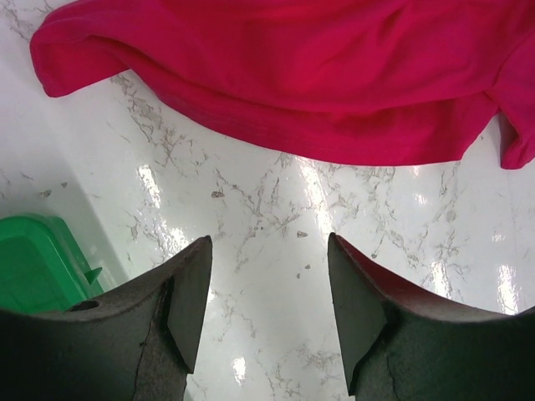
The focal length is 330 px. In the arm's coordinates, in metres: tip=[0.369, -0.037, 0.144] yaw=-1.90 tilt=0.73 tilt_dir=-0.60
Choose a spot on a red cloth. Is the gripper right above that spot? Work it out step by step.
Red cloth: at (379, 83)
Where the gripper would land: (234, 196)
Gap right in the image: about 0.122 m
Gap up in the image: about 0.094 m
Image right, in the arm's axes = (cos(yaw), sin(yaw)) = (cos(-1.90), sin(-1.90)) = (-0.323, -0.946)
Image up, in the arm's axes = (-sin(yaw), cos(yaw)) = (0.946, -0.323)
Move = gap right * image right + gap up * image up = 0.122 * (-0.323, -0.946) + 0.094 * (0.946, -0.323) = (0.050, -0.146) m
Goal = tip + move = (0.369, -0.037) + (0.050, -0.146) = (0.419, -0.183) m
Length of the move = sqrt(0.050^2 + (-0.146)^2) = 0.154 m
Lined up (within 0.02 m)? 0.154 >= 0.02, so no
